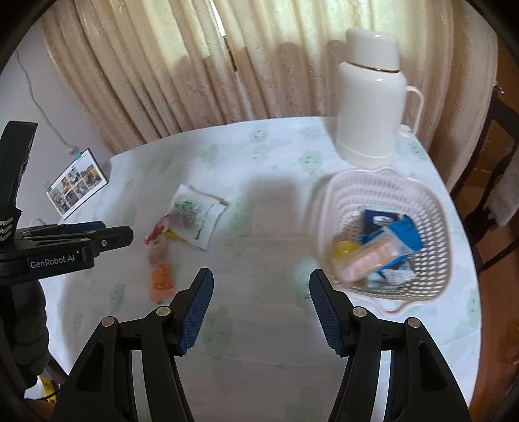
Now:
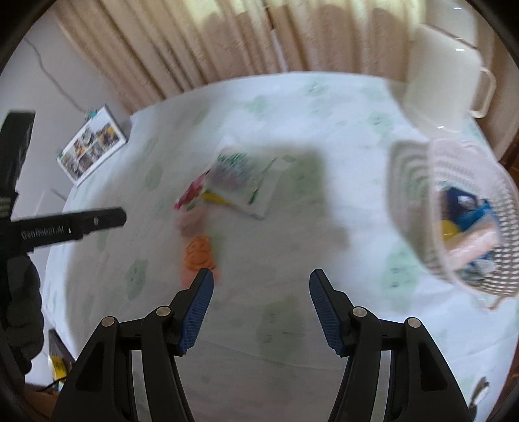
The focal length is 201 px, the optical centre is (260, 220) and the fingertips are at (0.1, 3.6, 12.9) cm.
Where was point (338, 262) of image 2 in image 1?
[259, 281]
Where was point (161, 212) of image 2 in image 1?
[134, 246]
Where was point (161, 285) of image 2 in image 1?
[135, 302]
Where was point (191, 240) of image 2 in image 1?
[155, 267]
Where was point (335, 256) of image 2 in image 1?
[256, 277]
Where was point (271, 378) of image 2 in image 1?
[213, 369]
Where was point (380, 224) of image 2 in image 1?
[296, 250]
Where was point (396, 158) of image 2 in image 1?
[319, 191]
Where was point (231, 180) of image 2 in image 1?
[183, 221]
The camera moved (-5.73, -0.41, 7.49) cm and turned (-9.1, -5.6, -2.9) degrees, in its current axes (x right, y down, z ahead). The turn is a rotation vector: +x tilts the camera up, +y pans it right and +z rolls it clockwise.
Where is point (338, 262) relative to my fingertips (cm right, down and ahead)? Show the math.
Match in image 1: (259, 281)
Lens distortion: too large to triangulate
Depth ~ 18.8 cm
Right of the camera ~ 7.9 cm
Down from the camera ~ 4.2 cm
Offset = (right, down, depth) - fingertips = (7.9, 4.2, 18.8) - (0.1, 3.6, 12.9) = (7.8, 0.6, 5.9) cm
Would the fingertips close on that exact spot? no
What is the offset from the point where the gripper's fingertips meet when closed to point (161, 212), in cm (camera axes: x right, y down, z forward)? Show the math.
Match in image 1: (134, 246)
Lens distortion: too large to triangulate
Depth ~ 28.4 cm
Right of the camera ~ -15.3 cm
Down from the camera ~ -1.2 cm
Offset = (right, down, depth) - fingertips = (-15.3, -1.2, 28.4) - (0.1, 3.6, 12.9) = (-15.4, -4.8, 15.5) cm
Would the fingertips close on that exact spot? no
